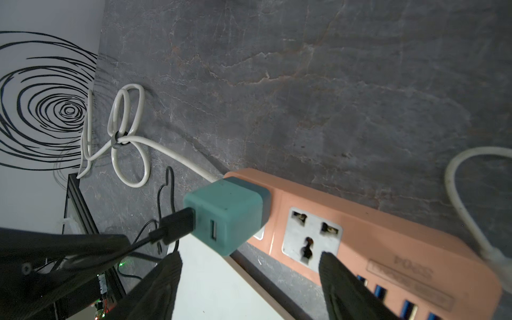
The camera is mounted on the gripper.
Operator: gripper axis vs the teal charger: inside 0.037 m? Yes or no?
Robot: yes
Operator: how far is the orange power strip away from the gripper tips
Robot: 0.086 m
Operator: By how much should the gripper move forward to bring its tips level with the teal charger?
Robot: 0.021 m
